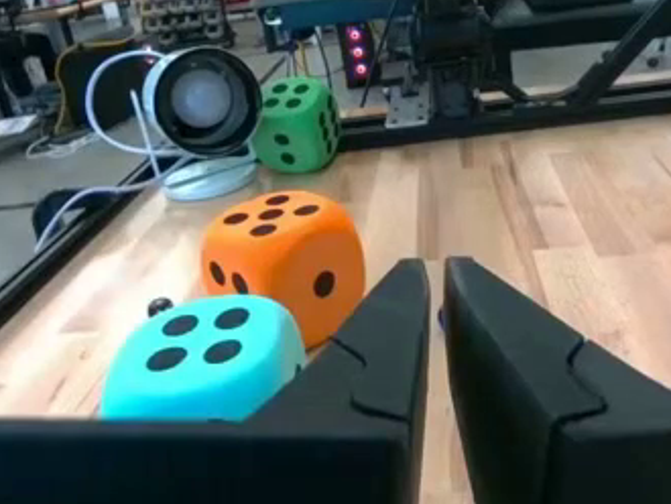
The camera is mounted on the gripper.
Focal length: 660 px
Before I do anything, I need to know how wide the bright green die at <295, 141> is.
It measures about 3.4 inches.
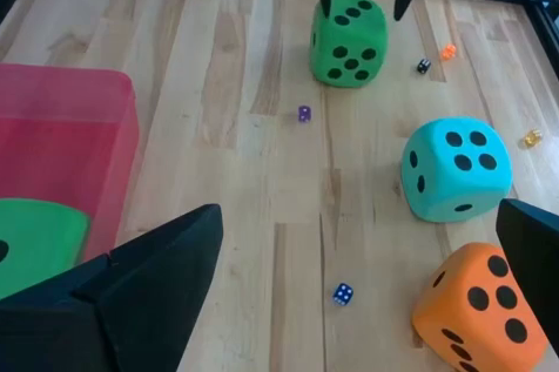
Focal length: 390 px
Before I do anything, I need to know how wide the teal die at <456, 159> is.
It measures about 4.1 inches.
